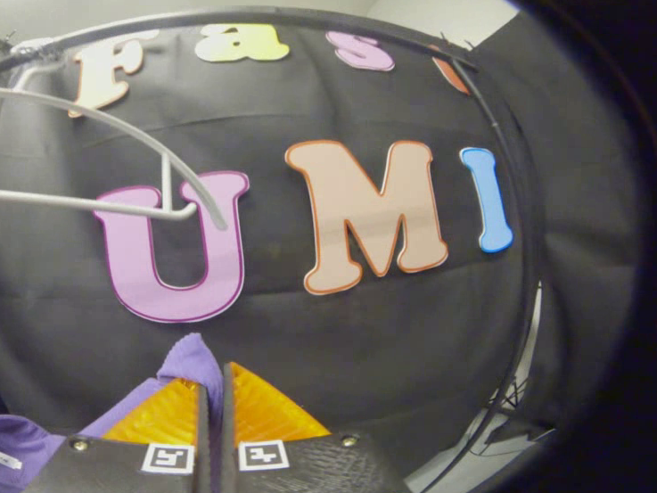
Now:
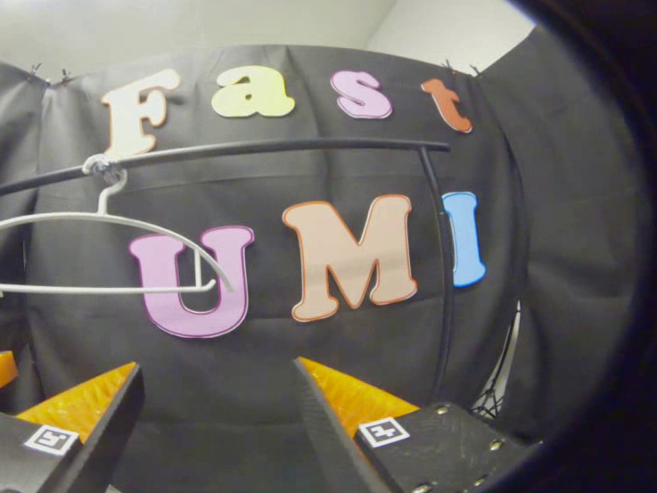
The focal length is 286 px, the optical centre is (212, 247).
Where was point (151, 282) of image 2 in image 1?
[118, 250]
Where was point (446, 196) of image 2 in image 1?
[464, 151]
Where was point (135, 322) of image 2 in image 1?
[97, 303]
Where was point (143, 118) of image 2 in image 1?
[116, 67]
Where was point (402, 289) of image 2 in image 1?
[432, 253]
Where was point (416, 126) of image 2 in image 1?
[421, 81]
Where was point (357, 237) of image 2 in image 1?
[377, 185]
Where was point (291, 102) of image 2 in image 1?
[284, 48]
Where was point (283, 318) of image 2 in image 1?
[289, 293]
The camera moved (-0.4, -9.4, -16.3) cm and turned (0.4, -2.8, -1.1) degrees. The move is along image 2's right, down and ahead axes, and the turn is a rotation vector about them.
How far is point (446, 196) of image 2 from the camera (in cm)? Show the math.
Same point in image 1: (464, 151)
Lens distortion: too large to triangulate
Depth ~ 59.5 cm
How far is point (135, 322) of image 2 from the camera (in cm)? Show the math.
Same point in image 1: (97, 303)
Lens distortion: too large to triangulate
Depth ~ 67.4 cm
